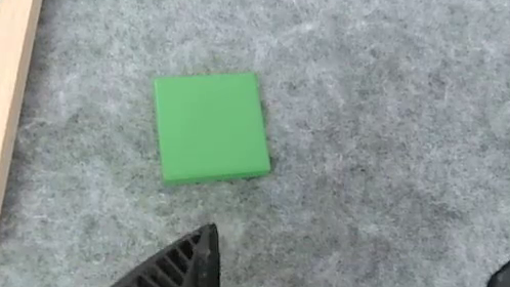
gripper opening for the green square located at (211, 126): 0.036 m
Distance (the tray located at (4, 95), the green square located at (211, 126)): 0.065 m
